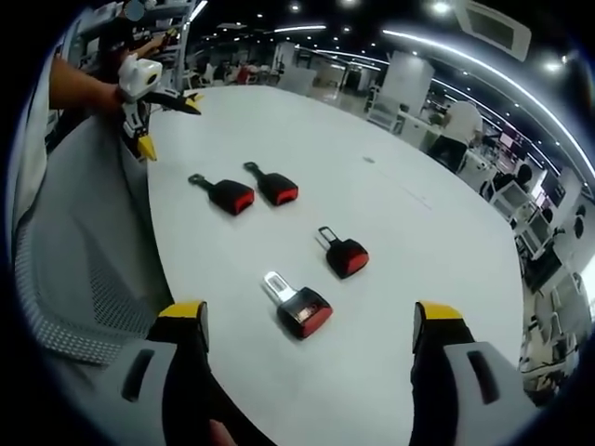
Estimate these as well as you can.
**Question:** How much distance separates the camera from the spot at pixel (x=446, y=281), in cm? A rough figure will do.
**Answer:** approximately 32 centimeters

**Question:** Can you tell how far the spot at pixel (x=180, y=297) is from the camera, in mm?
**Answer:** approximately 200 millimeters

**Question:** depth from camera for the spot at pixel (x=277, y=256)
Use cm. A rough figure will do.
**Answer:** approximately 29 centimeters

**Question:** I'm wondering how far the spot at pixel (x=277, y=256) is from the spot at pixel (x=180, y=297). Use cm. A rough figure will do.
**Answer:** approximately 15 centimeters

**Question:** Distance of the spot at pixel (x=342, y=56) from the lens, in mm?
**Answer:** approximately 4075 millimeters

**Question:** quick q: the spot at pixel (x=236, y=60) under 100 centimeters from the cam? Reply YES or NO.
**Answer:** NO

